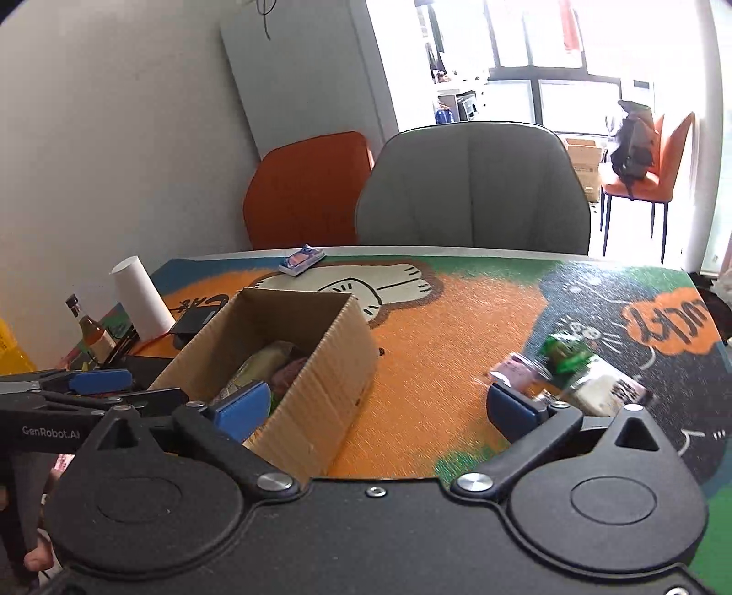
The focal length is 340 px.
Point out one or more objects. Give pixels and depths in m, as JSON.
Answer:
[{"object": "tabletop", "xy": [448, 320], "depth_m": 0.395}, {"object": "paper roll", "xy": [137, 297], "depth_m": 0.462}, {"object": "small bottle", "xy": [89, 329], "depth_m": 0.452}, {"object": "green packet", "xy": [565, 350], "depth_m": 0.278}, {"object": "lone blue packet", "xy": [302, 260], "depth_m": 0.571}]

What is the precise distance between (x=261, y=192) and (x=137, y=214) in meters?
0.384

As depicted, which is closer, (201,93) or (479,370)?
(479,370)

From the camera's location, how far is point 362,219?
2.207ft

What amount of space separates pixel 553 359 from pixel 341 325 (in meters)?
0.198

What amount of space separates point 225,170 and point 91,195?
18.34 inches

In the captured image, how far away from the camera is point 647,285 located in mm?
352

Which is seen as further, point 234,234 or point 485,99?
point 485,99

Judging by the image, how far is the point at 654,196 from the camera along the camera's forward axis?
1200mm

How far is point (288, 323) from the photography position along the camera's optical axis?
35.4 cm

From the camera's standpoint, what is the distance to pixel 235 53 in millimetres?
820

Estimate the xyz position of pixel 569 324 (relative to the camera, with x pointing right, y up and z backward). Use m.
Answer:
(0.218, -0.025, -0.341)

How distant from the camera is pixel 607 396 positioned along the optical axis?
9.12 inches

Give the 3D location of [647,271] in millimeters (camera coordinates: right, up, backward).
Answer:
(386, 45, -372)

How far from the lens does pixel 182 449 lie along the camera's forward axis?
7.4 centimetres

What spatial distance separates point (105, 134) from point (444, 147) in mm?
850

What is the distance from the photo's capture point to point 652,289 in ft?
1.123

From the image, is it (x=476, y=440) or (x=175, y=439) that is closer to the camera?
(x=175, y=439)
